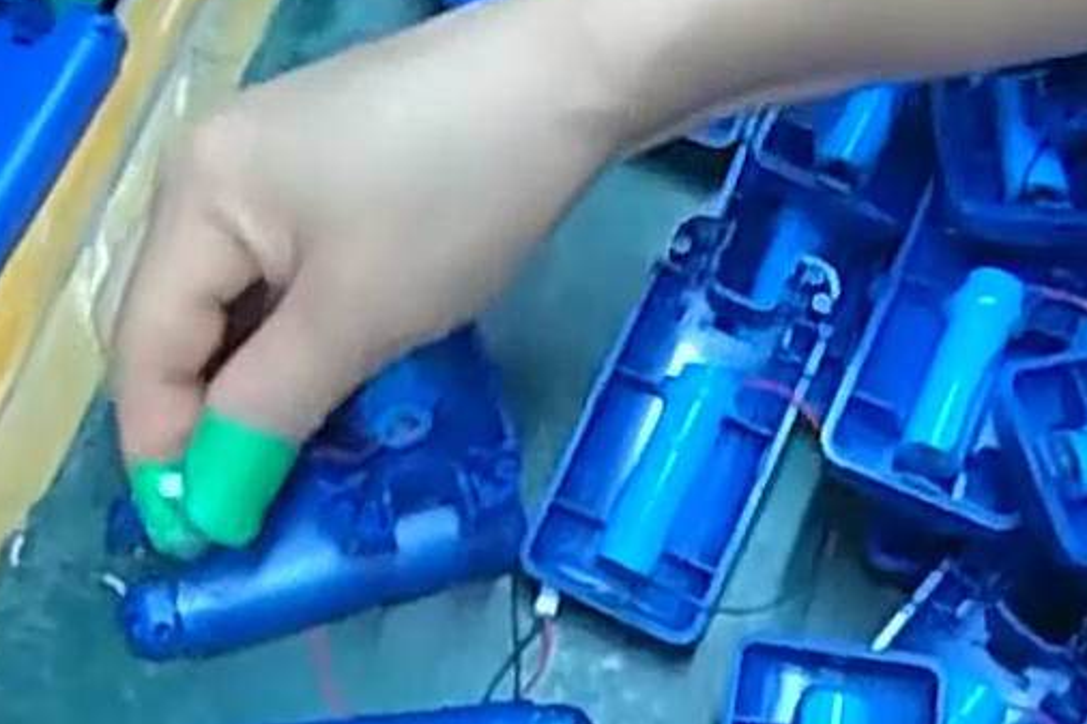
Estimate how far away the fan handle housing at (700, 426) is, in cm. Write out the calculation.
Opposite edges: (784, 206), (603, 615)
Physical size ≈ 10.6 cm
Size in the image = √((784 − 603)² + (615 − 206)²) = 447 px
Focal length ≈ 1640 px
Depth = focal length × physical size / size in the image = 1640 × 10.6 / 447 = 38.9 cm
